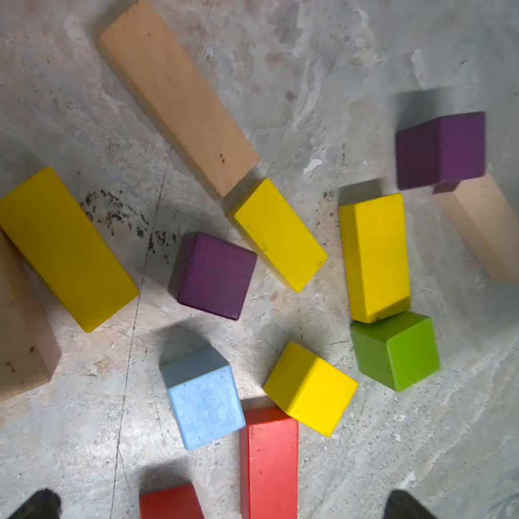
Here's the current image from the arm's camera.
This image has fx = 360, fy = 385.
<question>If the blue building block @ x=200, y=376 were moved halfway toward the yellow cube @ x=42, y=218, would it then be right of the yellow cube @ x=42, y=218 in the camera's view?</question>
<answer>Yes.</answer>
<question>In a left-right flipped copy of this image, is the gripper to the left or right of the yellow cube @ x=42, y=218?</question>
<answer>Left.</answer>
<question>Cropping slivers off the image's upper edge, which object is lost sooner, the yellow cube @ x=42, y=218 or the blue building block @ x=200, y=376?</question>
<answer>The yellow cube.</answer>
